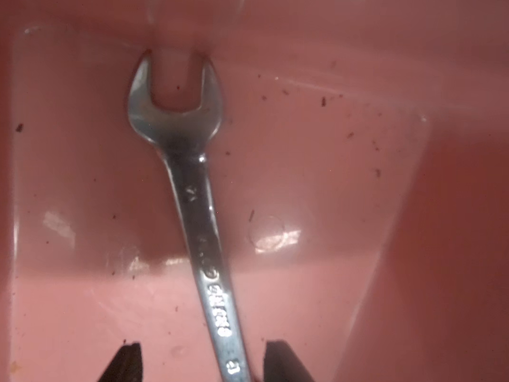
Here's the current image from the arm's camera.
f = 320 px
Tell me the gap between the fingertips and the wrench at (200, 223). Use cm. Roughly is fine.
The wrench at (200, 223) is 4 centimetres away.
